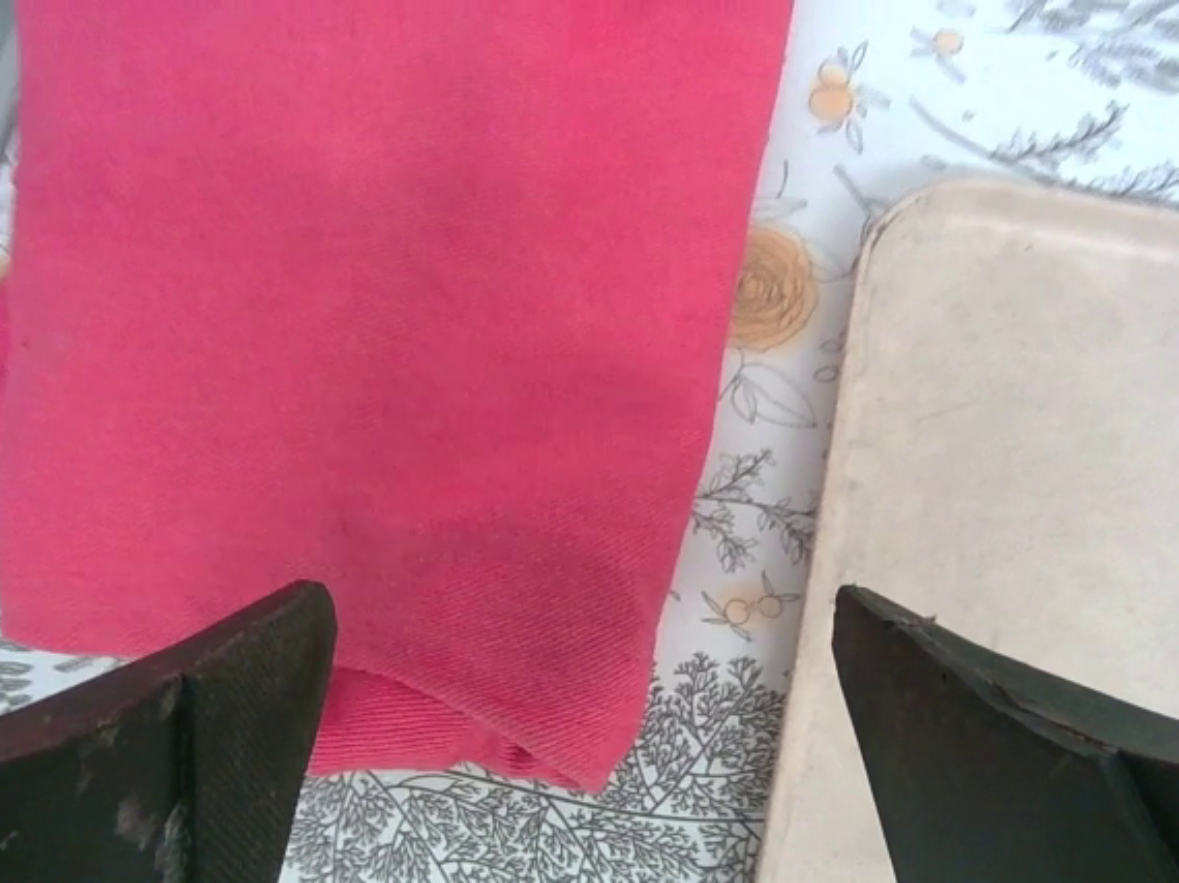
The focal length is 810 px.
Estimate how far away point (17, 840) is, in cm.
6.7
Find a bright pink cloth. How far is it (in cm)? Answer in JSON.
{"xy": [358, 315], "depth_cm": 17.6}
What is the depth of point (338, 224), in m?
0.179
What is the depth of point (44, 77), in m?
0.193
